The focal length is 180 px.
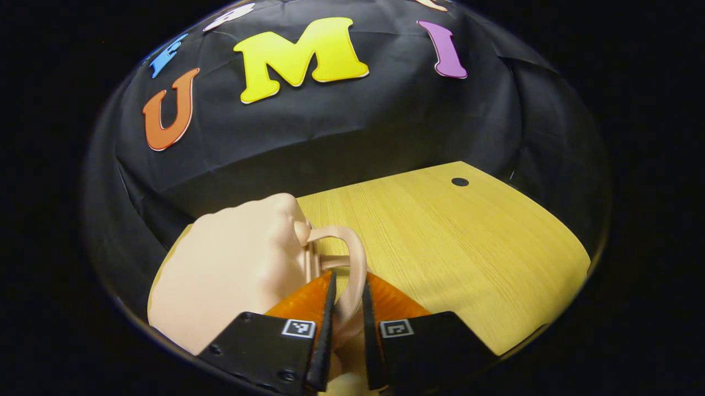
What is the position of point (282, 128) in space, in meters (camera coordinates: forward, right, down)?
(0.369, -0.168, -0.189)

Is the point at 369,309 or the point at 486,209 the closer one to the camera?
the point at 369,309

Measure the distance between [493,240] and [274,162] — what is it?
1.704 feet

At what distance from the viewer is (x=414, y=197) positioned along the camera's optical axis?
16.02 inches

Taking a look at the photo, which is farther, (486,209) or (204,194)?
(204,194)

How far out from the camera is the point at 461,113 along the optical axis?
416 millimetres

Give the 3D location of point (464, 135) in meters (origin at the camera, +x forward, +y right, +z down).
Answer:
(0.457, 0.365, -0.234)

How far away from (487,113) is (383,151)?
0.45 metres

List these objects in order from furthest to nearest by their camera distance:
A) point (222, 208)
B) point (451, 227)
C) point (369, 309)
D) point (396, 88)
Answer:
point (222, 208) → point (396, 88) → point (451, 227) → point (369, 309)

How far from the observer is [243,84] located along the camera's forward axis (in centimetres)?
28.7

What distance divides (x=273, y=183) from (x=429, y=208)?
39.5cm

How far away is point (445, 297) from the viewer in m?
0.18

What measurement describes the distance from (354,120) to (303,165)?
0.595ft

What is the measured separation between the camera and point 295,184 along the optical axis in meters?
0.46

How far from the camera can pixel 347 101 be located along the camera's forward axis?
0.36 meters

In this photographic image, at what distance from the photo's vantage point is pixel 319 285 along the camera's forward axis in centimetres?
11.5

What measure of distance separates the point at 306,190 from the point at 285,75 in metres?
0.36

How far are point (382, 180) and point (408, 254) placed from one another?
0.963 feet

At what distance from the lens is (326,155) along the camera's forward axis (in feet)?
1.41

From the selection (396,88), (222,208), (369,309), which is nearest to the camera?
(369,309)

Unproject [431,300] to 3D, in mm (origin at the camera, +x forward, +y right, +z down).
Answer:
(179, 104, 154)

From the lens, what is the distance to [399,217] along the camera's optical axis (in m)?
0.35

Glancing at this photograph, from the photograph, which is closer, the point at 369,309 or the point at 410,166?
the point at 369,309
